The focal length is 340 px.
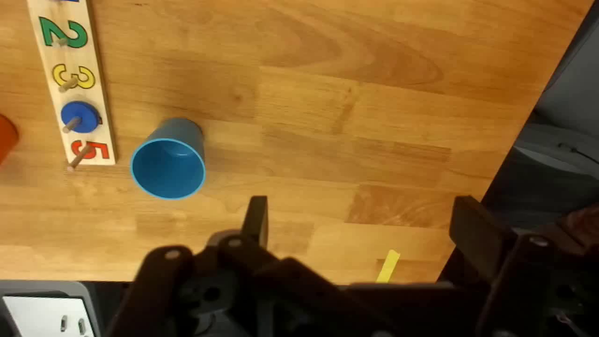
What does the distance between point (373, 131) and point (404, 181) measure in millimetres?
109

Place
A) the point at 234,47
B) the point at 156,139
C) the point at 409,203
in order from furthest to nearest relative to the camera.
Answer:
the point at 409,203 > the point at 234,47 > the point at 156,139

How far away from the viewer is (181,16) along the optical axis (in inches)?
14.60

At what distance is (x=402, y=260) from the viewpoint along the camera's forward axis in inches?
25.08

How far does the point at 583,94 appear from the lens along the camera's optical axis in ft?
2.97

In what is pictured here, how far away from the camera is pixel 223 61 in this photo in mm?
402

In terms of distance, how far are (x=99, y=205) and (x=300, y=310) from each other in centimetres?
48.9

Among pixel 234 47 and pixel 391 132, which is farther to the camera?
pixel 391 132

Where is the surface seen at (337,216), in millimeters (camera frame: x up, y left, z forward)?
(-76, -60, 556)

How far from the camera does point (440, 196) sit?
566 mm

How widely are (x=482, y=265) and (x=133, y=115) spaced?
1.348 ft

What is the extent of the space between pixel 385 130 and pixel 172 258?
1.376ft

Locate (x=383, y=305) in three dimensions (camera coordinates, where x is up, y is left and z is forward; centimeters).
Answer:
(-3.4, -2.1, 8.7)

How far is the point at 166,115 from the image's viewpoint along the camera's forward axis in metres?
0.43

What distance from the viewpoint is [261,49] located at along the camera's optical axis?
0.40 metres

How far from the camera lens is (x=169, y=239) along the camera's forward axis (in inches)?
20.83

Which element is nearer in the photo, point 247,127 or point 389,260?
point 247,127

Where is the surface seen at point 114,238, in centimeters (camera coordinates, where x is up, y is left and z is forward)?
(-10.3, 27.8, 51.3)

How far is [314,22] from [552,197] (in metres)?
1.66

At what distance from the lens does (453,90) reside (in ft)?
1.52

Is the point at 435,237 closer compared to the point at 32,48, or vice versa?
the point at 32,48

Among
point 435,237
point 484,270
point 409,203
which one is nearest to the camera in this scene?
point 484,270

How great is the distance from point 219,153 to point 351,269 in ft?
1.09
